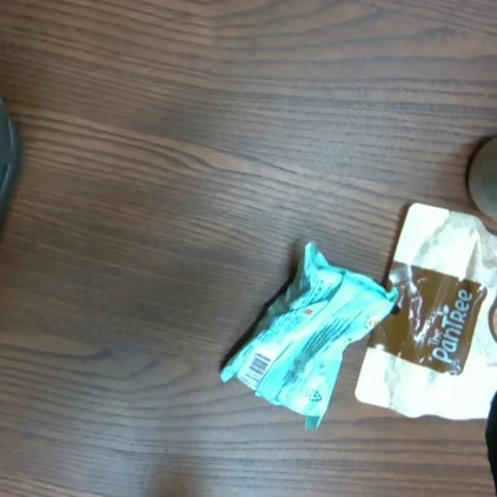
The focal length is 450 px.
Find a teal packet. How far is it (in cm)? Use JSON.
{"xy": [333, 304], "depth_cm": 30.7}
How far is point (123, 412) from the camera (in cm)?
34.9
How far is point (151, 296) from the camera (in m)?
0.338
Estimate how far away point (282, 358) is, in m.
0.322
